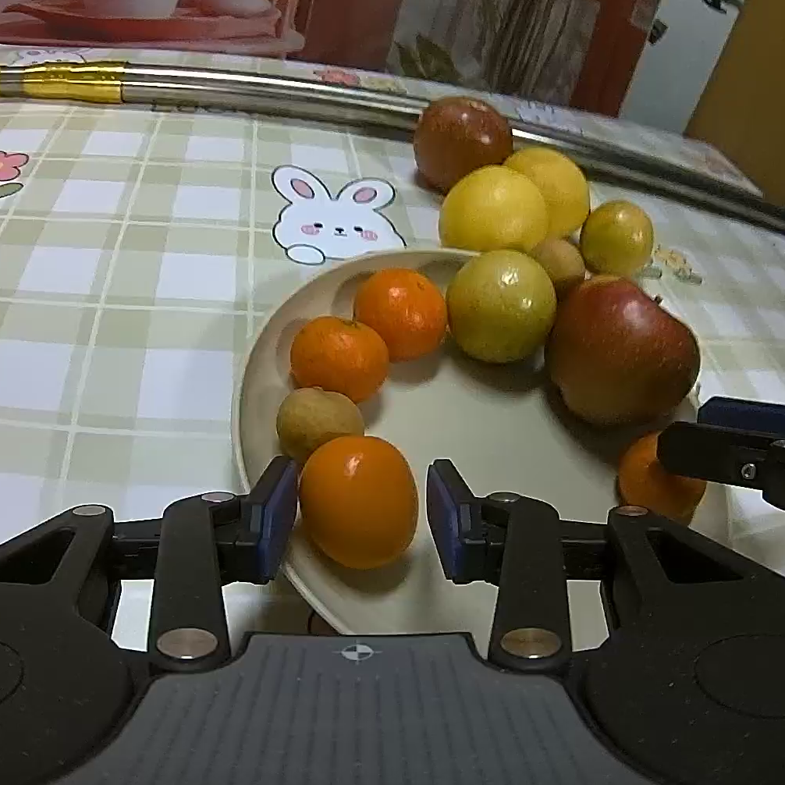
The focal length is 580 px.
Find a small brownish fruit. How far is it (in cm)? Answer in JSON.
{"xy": [317, 422], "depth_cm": 17.4}
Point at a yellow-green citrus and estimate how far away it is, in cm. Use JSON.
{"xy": [501, 306], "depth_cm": 22.3}
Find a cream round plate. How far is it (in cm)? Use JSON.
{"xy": [257, 353], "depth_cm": 19.6}
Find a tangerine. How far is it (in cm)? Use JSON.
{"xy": [357, 501], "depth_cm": 13.7}
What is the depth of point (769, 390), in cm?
29.2
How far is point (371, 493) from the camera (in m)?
0.138
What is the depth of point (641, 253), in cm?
31.1
